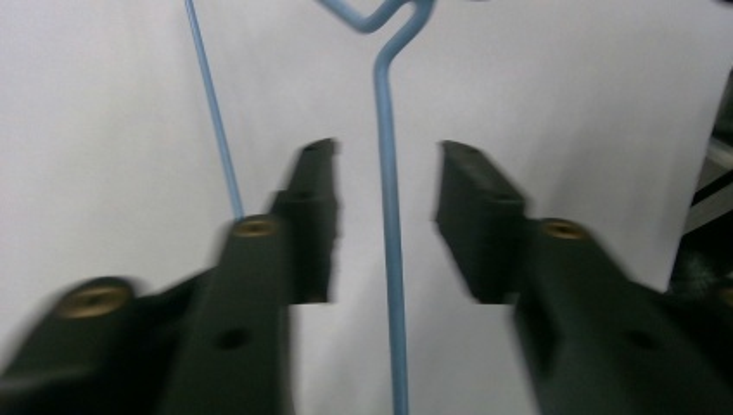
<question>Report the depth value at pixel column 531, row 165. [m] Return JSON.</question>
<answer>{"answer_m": 0.263}</answer>
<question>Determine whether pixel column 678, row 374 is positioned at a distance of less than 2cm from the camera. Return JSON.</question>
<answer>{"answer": false}</answer>
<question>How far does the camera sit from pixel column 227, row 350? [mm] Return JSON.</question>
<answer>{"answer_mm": 51}</answer>
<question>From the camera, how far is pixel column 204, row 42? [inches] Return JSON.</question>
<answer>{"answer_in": 10.1}</answer>
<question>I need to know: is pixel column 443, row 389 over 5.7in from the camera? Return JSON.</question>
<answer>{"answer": true}</answer>
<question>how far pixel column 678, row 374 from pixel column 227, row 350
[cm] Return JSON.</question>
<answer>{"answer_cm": 5.7}</answer>
